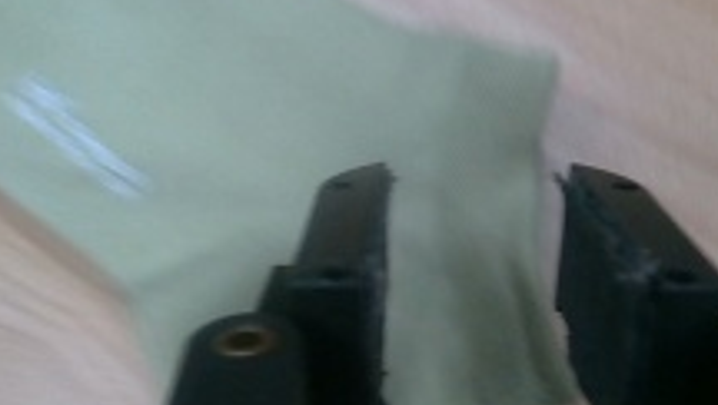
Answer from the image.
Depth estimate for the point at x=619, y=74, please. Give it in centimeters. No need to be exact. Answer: 16 centimeters
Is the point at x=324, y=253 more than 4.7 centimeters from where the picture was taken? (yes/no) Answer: yes
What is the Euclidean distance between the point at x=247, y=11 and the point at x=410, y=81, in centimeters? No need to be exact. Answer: 4 centimeters
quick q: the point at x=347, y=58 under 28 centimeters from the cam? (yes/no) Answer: yes
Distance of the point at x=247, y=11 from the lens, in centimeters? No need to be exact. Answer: 17 centimeters
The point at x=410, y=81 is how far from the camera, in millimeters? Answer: 160 millimeters
